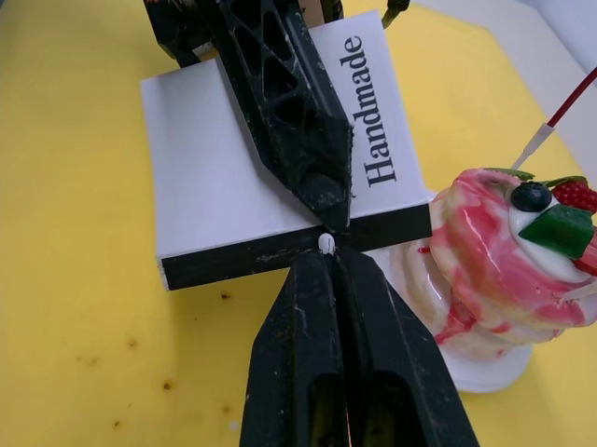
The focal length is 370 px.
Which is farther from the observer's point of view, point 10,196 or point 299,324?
point 10,196

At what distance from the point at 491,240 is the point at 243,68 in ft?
0.393

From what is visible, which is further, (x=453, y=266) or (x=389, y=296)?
(x=453, y=266)

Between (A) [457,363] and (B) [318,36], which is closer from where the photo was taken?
(B) [318,36]

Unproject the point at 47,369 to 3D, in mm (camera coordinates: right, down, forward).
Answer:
(-88, 52, 125)

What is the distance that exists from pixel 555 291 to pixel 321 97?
0.123 meters

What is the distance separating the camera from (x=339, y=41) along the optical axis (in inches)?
4.64

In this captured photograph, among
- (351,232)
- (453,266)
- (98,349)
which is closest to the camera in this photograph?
(351,232)

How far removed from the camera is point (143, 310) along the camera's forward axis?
146 mm

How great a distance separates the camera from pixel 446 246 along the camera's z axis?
166 mm

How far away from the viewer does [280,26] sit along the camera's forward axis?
0.105 m

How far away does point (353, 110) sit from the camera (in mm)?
114

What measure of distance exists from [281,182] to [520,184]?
0.117 meters

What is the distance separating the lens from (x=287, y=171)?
108 mm

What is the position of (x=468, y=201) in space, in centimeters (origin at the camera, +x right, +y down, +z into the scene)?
(7.7, -0.8, 16.4)

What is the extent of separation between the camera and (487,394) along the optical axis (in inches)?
7.65

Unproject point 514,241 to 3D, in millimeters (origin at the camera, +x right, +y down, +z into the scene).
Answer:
(89, 9, 148)

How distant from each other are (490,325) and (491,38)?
18.50 inches

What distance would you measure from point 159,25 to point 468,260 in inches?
5.89

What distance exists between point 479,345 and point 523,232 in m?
0.060

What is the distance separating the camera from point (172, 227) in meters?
0.114

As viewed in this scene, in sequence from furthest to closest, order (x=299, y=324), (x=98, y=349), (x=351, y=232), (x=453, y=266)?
(x=453, y=266), (x=98, y=349), (x=351, y=232), (x=299, y=324)

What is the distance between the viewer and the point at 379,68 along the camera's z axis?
0.116m
